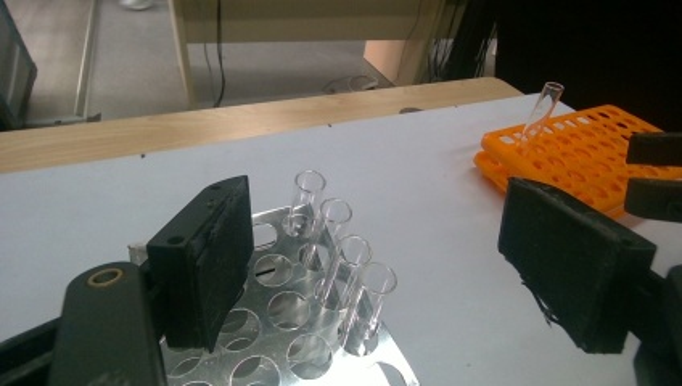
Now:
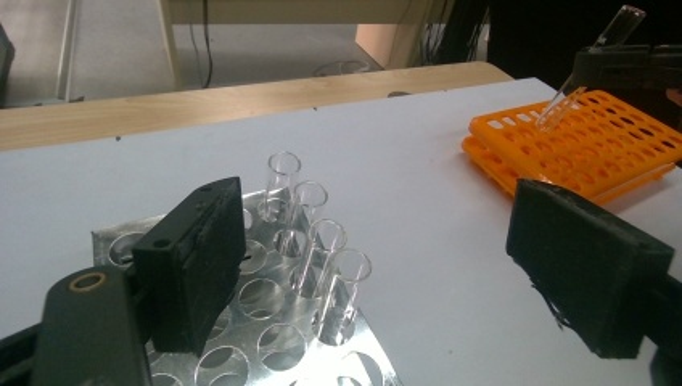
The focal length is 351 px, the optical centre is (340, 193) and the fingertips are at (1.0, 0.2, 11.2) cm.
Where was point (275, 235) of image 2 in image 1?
[299, 249]
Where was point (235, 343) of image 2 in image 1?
[266, 352]
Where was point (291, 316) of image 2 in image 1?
[317, 326]
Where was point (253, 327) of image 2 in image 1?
[282, 337]
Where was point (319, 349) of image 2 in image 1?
[344, 359]
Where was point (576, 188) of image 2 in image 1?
[588, 201]
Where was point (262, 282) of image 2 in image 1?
[288, 294]
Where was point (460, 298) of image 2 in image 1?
[478, 311]
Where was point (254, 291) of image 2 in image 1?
[279, 303]
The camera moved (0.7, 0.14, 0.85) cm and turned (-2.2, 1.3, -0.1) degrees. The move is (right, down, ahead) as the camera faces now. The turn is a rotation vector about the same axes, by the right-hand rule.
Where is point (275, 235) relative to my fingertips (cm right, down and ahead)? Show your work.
Match in image 1: (299, 249)
Lens distortion: small
Without the rotation = (299, 249) rotated by (2.2, -1.3, 0.1) degrees = (291, 235)
Disparity in x = 291 − 275 = 16 px
Pixels from centre = 291 − 340 = -49 px
Depth = (focal length × move right − pixels from centre × move ahead) ÷ disparity = (351 × 0.7 − (-49) × 0.85) ÷ 16 = (245.7 − (-41.65)) ÷ 16 = 287.35 ÷ 16 = 18.0 cm
Right of the camera = (x − centre x) × depth ÷ focal length = (275 − 340) × 18.0 ÷ 351 = -3.3 cm
Down from the camera = (y − centre y) × depth ÷ focal length = (235 − 193) × 18.0 ÷ 351 = 2.2 cm
From the fingertips = (right, down, depth) − fingertips = (-3.3, 2.2, 18.0) − (1.0, 0.2, 11.2) = (-4.3, 2.0, 6.8) cm
Would the fingertips close on that exact spot? no
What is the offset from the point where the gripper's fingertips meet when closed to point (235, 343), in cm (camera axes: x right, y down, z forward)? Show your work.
Match in image 1: (266, 352)
Lens distortion: small
Without the rotation = (266, 352) rotated by (2.2, -1.3, 0.1) degrees = (259, 337)
Disparity in x = 259 − 235 = 24 px
Pixels from centre = 259 − 340 = -81 px
Depth = (focal length × move right − pixels from centre × move ahead) ÷ disparity = (351 × 0.7 − (-81) × 0.85) ÷ 24 = (245.7 − (-68.85)) ÷ 24 = 314.55 ÷ 24 = 13.1 cm
Right of the camera = (x − centre x) × depth ÷ focal length = (235 − 340) × 13.1 ÷ 351 = -3.9 cm
Down from the camera = (y − centre y) × depth ÷ focal length = (343 − 193) × 13.1 ÷ 351 = 5.6 cm
From the fingertips = (right, down, depth) − fingertips = (-3.9, 5.6, 13.1) − (1.0, 0.2, 11.2) = (-4.9, 5.4, 1.9) cm
Would the fingertips close on that exact spot? no
